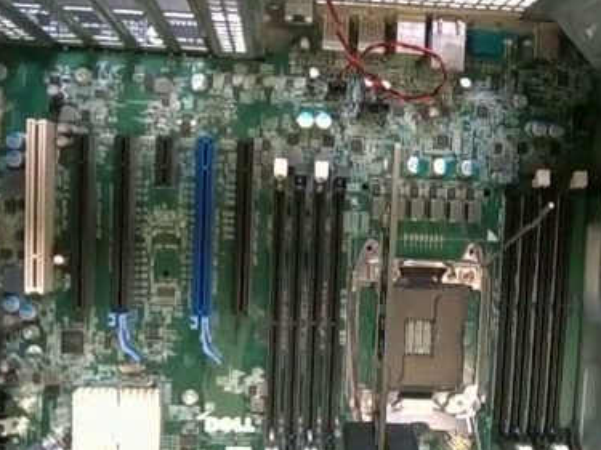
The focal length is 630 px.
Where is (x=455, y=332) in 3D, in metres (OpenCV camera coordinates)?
(0.085, 0.059, 0.340)

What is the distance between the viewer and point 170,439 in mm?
334

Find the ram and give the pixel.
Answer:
(391, 269)

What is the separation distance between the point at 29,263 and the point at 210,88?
12.8cm

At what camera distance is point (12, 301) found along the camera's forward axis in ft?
1.07

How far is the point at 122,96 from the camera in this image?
0.33m

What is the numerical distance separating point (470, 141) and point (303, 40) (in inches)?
4.05

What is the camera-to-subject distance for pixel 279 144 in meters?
0.34

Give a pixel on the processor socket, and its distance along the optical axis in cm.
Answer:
(433, 333), 33.9 cm

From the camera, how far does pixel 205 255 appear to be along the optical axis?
1.073 feet

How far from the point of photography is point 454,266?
0.34 meters

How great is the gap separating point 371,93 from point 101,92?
13.9cm

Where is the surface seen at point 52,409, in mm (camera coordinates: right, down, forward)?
(-131, 97, 332)

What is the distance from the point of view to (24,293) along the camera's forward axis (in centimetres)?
32.9

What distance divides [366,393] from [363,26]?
7.52 inches

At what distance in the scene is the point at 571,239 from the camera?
0.34 m
